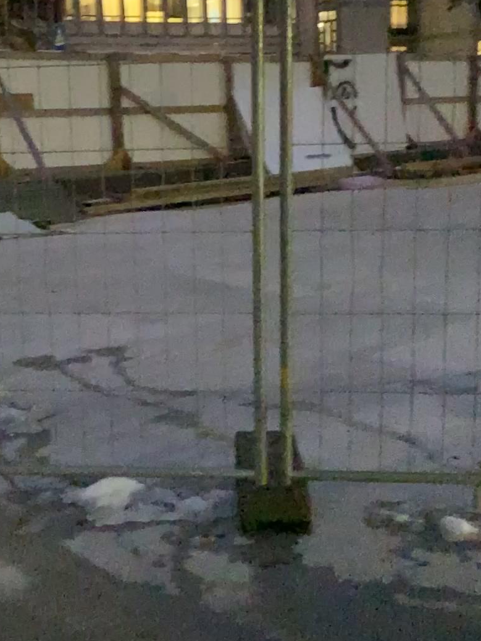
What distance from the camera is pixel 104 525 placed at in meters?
3.49

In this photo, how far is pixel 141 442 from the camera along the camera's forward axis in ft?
13.8

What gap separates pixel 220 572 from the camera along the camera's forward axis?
3.18 meters

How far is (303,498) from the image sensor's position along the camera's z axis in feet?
11.9

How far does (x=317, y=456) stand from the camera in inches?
164

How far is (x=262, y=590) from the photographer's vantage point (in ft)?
10.1

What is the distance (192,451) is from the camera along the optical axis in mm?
4128
